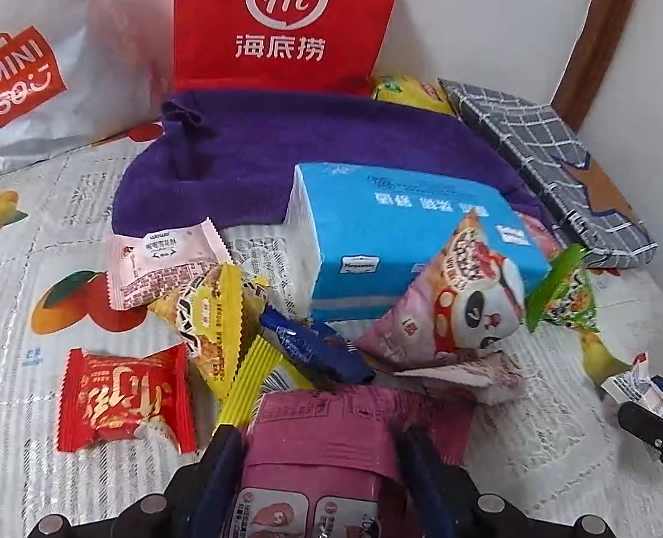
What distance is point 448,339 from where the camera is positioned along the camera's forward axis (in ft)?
0.53

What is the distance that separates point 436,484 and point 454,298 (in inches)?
3.82

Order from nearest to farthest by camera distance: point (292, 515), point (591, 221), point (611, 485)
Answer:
1. point (292, 515)
2. point (611, 485)
3. point (591, 221)

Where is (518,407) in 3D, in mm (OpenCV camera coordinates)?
(117, 80, 192)

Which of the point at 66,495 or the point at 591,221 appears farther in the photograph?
the point at 591,221

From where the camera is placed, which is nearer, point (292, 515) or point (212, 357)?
point (292, 515)

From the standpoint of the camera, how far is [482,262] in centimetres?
15.7

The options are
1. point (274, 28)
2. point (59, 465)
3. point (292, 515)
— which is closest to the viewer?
point (292, 515)

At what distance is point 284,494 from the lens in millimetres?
80

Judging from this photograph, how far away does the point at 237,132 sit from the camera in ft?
1.17

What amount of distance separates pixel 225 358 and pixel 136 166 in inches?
6.97

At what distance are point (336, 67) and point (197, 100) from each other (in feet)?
0.52

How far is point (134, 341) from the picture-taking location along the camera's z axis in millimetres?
177

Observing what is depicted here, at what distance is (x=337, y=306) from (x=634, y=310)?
1.167 feet

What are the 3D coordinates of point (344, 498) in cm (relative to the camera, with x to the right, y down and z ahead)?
(0.4, 5.7, 7.9)

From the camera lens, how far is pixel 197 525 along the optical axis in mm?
59

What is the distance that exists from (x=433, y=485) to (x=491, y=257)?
120 mm

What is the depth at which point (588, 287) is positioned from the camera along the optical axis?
0.23 metres

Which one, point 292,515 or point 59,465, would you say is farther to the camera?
point 59,465

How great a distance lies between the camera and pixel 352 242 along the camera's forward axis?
17.6 cm

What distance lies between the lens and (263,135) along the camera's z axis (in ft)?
1.18

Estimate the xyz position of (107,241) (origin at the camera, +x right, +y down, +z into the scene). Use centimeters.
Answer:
(-15.7, -2.6, 22.5)

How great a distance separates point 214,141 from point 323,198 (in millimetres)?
201
